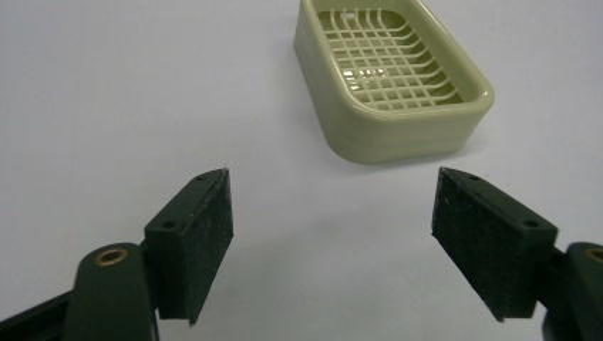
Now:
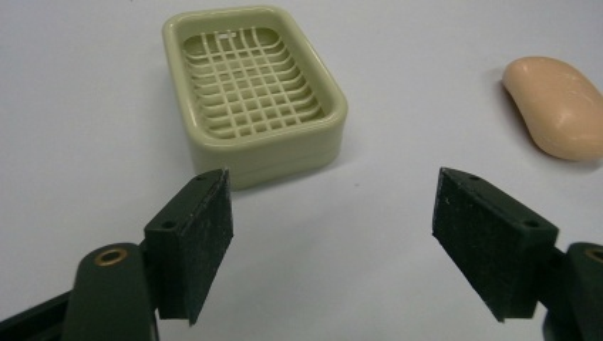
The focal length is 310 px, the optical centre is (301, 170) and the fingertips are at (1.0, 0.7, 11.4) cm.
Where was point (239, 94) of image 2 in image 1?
[372, 71]
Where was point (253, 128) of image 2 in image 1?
[390, 104]
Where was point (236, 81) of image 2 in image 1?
[367, 59]
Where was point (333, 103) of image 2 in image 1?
[477, 88]
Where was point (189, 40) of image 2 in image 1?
[319, 14]
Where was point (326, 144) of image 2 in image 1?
[462, 129]
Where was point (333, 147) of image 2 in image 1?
[468, 134]
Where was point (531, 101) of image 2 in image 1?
out of view
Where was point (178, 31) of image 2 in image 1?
[314, 3]
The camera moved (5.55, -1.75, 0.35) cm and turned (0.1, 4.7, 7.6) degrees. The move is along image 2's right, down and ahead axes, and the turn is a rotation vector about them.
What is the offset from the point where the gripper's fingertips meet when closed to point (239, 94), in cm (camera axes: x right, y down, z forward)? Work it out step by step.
Match in image 1: (372, 71)
Lens distortion: small
Corrected for the turn = (372, 71) rotated by (-0.1, -4.7, -7.6) degrees = (332, 66)
Shift in x = 332 - 239 = 93 px
Pixels from centre = 332 - 301 = 31 px
Depth = (focal length * move right - pixels from centre * move ahead) / shift = (310 * 5.55 - 31 * 0.35) / 93 = (1720.5 - 10.85) / 93 = 1709.65 / 93 = 18.4 cm
Right of the camera = (x - centre x) * depth / focal length = (239 - 301) * 18.4 / 310 = -3.7 cm
Down from the camera = (y - centre y) * depth / focal length = (94 - 170) * 18.4 / 310 = -4.5 cm
From the fingertips = (right, down, depth) - fingertips = (-3.7, -4.5, 18.4) - (1.0, 0.7, 11.4) = (-4.7, -5.2, 7.0) cm
Between the fingers? no
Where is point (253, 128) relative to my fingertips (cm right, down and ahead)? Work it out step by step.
Match in image 1: (390, 104)
Lens distortion: small
Corrected for the turn = (390, 104) rotated by (-0.1, -4.7, -7.6) degrees = (354, 96)
Shift in x = 354 - 253 = 101 px
Pixels from centre = 354 - 301 = 53 px
Depth = (focal length * move right - pixels from centre * move ahead) / shift = (310 * 5.55 - 53 * 0.35) / 101 = (1720.5 - 18.55) / 101 = 1701.95 / 101 = 16.9 cm
Right of the camera = (x - centre x) * depth / focal length = (253 - 301) * 16.9 / 310 = -2.6 cm
Down from the camera = (y - centre y) * depth / focal length = (128 - 170) * 16.9 / 310 = -2.3 cm
From the fingertips = (right, down, depth) - fingertips = (-2.6, -2.3, 16.9) - (1.0, 0.7, 11.4) = (-3.6, -3.0, 5.5) cm
Between the fingers? no
